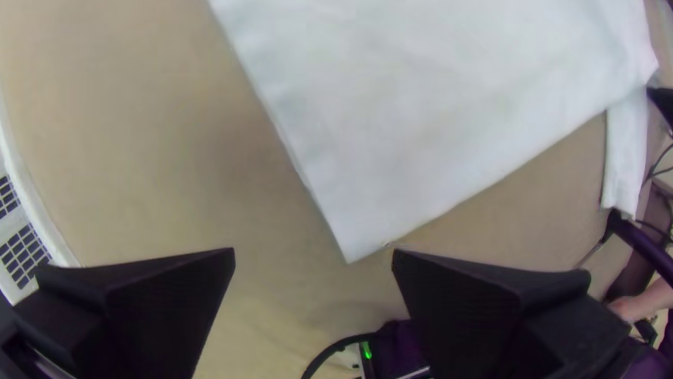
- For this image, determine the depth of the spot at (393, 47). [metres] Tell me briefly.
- 0.126 m.
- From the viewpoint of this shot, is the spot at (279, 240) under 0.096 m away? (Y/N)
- N
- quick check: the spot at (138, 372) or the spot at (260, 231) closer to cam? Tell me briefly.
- Looks like the spot at (138, 372).
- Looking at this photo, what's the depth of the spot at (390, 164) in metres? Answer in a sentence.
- The spot at (390, 164) sits about 0.152 m away.
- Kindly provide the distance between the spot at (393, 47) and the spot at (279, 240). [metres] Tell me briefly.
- Approximately 0.132 m.
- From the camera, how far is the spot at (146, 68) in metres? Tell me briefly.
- Roughly 0.113 m from the viewpoint.
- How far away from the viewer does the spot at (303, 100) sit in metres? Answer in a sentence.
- It's about 0.133 m away.
